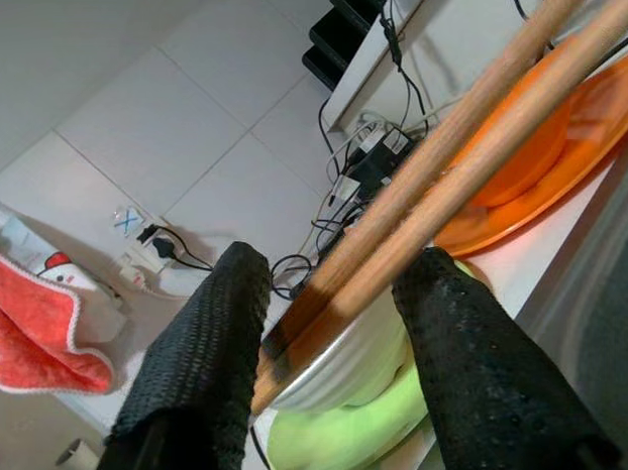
Input: Could you tell me how far apart the surface at [381, 98] and the surface at [180, 138] really are?
Output: 41.5 centimeters
Input: Distance of the surface at [477, 358] from camera < 10 centimeters? Yes or no?
Output: yes
Input: Guess how far the surface at [371, 86] is from the lens.
Output: 73.9 centimeters
